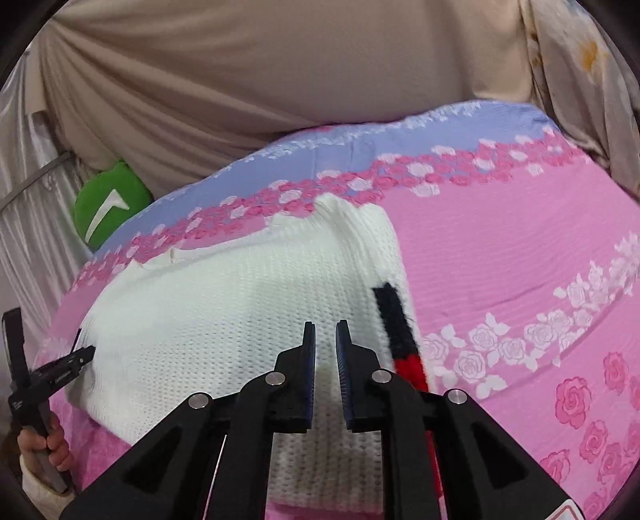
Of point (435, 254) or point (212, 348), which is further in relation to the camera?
point (435, 254)

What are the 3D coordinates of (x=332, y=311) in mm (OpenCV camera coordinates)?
(8, 28, 162)

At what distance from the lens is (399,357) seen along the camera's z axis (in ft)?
0.410

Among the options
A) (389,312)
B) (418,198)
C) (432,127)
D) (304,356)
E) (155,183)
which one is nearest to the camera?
(304,356)

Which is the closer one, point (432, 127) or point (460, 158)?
point (460, 158)

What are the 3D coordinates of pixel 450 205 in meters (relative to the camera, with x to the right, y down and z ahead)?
(0.143, -0.071, 0.242)

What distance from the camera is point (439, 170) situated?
29.5 centimetres

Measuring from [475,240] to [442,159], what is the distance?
181mm

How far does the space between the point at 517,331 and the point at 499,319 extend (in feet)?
0.060

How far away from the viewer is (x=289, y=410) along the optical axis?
2.67 inches

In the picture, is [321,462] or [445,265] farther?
[445,265]

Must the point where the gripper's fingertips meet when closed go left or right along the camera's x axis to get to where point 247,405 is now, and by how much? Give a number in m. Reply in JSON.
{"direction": "left", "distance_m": 0.024}

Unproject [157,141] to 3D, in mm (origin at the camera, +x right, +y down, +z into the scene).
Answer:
(-494, -388, 554)

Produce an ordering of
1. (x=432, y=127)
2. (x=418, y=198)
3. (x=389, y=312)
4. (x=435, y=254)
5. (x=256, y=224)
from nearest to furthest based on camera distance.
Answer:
1. (x=389, y=312)
2. (x=435, y=254)
3. (x=418, y=198)
4. (x=256, y=224)
5. (x=432, y=127)

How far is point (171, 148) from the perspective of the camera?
58.3 cm

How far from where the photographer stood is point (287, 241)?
0.230 metres

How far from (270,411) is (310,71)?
23.24 inches

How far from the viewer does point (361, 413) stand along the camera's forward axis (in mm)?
66

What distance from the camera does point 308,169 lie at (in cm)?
40.9

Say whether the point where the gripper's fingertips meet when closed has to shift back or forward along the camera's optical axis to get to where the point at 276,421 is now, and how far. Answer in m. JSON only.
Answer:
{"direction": "back", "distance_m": 0.065}

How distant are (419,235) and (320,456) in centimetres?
20.1

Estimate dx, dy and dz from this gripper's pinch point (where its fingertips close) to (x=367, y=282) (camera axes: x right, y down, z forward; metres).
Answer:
(0.030, -0.028, 0.034)

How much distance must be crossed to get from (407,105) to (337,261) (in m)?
0.509

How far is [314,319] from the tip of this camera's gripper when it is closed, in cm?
3.3

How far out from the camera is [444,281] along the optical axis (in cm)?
18.2

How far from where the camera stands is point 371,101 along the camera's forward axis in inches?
18.58
